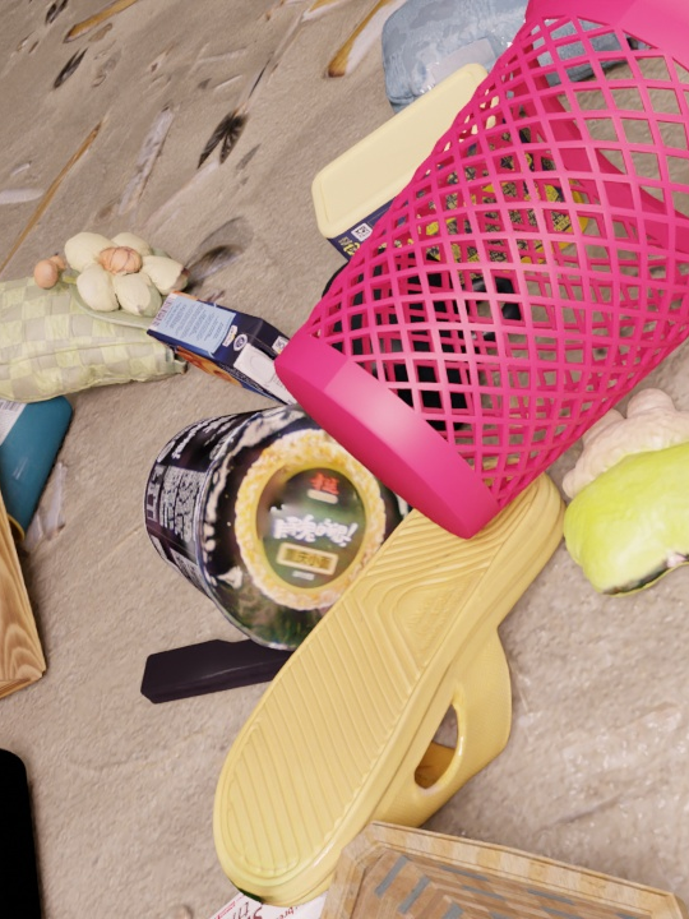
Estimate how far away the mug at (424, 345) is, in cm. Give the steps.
Edges: (322, 293), (514, 293)
Physical span across the line of sight ≈ 11.2 cm
Span in pixels = 514 - 322 = 192 px
Focal length ≈ 1170 px
Depth = focal length * physical span / span in pixels = 1170 * 11.2 / 192 = 68.2 cm
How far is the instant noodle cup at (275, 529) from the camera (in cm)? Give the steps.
Edges: (173, 437), (343, 594)
Physical span across the line of sight ≈ 13.3 cm
Span in pixels = sqrt((343 - 173)^2 + (594 - 437)^2) = 231 px
Depth = focal length * physical span / span in pixels = 1170 * 13.3 / 231 = 67.4 cm
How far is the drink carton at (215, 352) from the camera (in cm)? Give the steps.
Edges: (148, 332), (295, 400)
Physical span across the line of sight ≈ 11.5 cm
Span in pixels = sqrt((295 - 148)^2 + (400 - 332)^2) = 162 px
Depth = focal length * physical span / span in pixels = 1170 * 11.5 / 162 = 83.1 cm
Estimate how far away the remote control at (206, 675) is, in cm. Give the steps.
Edges: (141, 680), (289, 651)
Physical span across the line of sight ≈ 9.0 cm
Span in pixels = sqrt((289 - 141)^2 + (680 - 651)^2) = 151 px
Depth = focal length * physical span / span in pixels = 1170 * 9.0 / 151 = 69.7 cm
